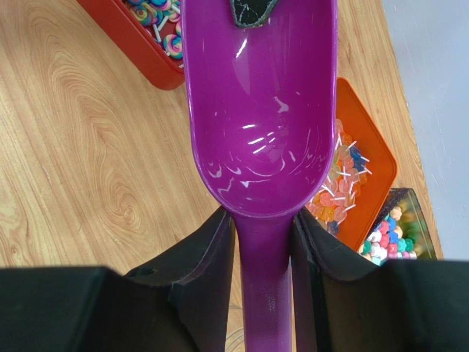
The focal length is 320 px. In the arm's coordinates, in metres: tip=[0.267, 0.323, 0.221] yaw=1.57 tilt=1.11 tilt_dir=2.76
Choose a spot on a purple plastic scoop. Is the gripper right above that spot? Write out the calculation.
Purple plastic scoop: pixel (261, 70)
Going straight down, the gripper lands at: (138, 208)
Gap right in the image ≈ -0.015 m, after correcting for the viewing angle (in raw pixels, the point is right of the landing spot)
Gap up in the image ≈ 0.058 m
Image right, in the arm's axes = (cos(yaw), sin(yaw)) = (cos(1.57), sin(1.57)) = (0.001, 1.000)
Image up, in the arm's axes = (-sin(yaw), cos(yaw)) = (-1.000, 0.001)
Move = gap right × image right + gap up × image up = -0.015 × (0.001, 1.000) + 0.058 × (-1.000, 0.001) = (-0.058, -0.015) m
New position = tip + move = (0.267, 0.323) + (-0.058, -0.015) = (0.209, 0.308) m
Distance to move = √((-0.058)² + (-0.015)²) = 0.060 m
Lined up (within 0.02 m)? 0.060 ≥ 0.02, so no
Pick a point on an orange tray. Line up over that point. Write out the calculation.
Orange tray: pixel (358, 125)
Going straight down, the gripper lands at: (138, 208)
Gap right in the image ≈ 0.299 m
Gap up in the image ≈ 0.120 m
Image right, in the arm's axes = (cos(yaw), sin(yaw)) = (cos(1.57), sin(1.57)) = (0.001, 1.000)
Image up, in the arm's axes = (-sin(yaw), cos(yaw)) = (-1.000, 0.001)
Move = gap right × image right + gap up × image up = 0.299 × (0.001, 1.000) + 0.120 × (-1.000, 0.001) = (-0.120, 0.299) m
New position = tip + move = (0.267, 0.323) + (-0.120, 0.299) = (0.147, 0.622) m
Distance to move = √((-0.120)² + 0.299²) = 0.322 m
Already lined up (within 0.02 m)? 0.322 ≥ 0.02, so no
